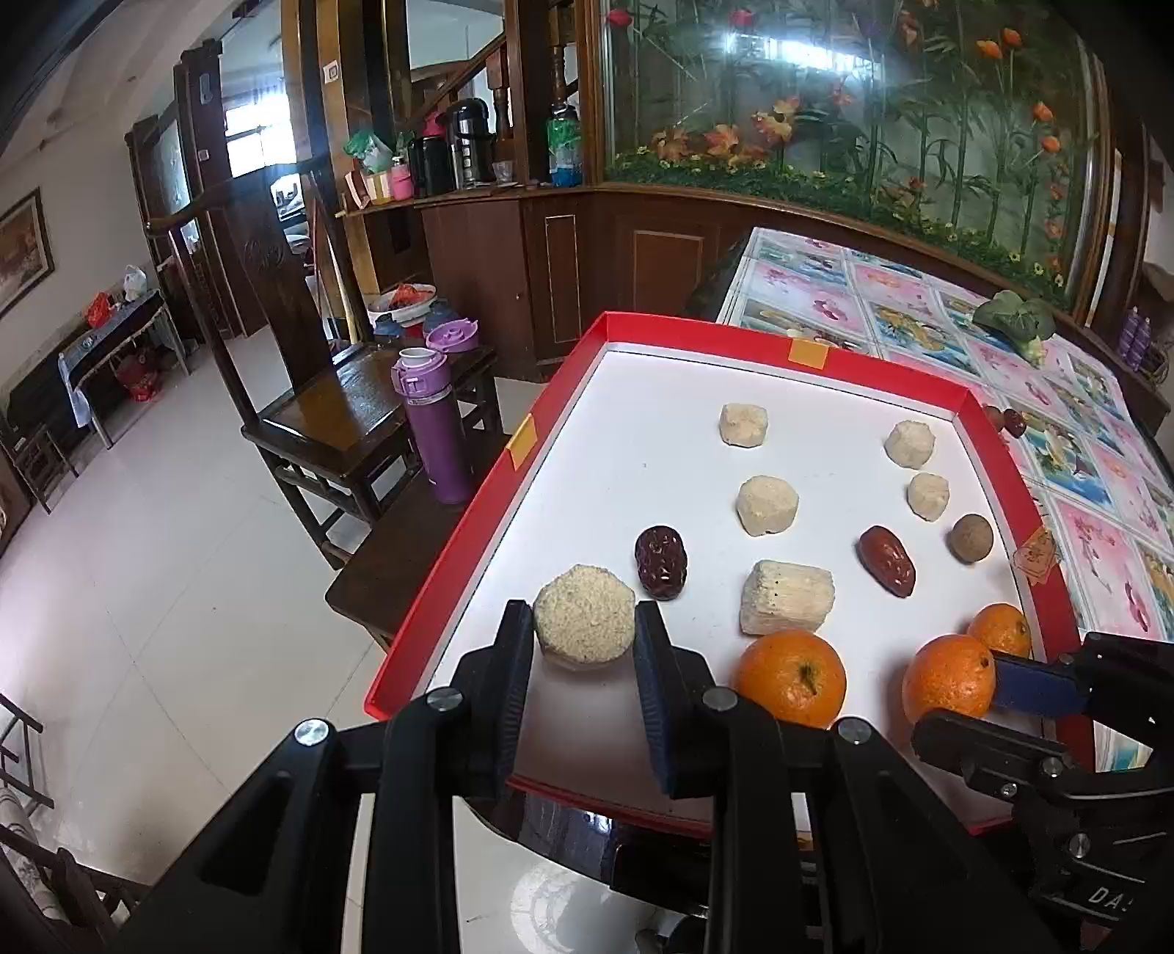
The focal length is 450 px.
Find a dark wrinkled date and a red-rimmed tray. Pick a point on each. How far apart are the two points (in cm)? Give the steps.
Dark wrinkled date: pixel (660, 561), depth ≈ 15.2 cm
Red-rimmed tray: pixel (476, 511), depth ≈ 16.2 cm
Gap in the image plane ≈ 6.7 cm
Depth gap = 16.2 - 15.2 = 1.0 cm
Total distance = sqrt(gap in the image plane^2 + depth gap^2) = sqrt(6.7^2 + 1.0^2) = 6.8 cm
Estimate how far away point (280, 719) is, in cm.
76.6
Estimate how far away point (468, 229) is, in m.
1.30
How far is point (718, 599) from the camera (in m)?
0.15
